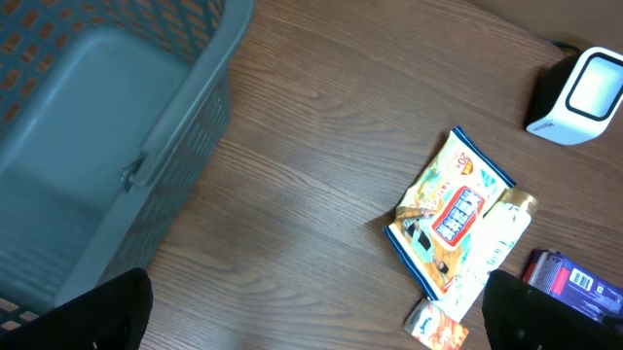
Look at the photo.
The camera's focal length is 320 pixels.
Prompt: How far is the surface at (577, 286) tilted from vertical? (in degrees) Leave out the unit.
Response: 88

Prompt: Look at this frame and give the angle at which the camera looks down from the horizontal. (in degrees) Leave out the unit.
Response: 82

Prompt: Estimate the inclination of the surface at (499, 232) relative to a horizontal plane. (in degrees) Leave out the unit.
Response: 32

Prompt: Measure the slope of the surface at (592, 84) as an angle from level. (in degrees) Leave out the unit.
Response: 21

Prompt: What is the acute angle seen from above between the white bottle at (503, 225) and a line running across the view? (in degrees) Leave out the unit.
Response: 56

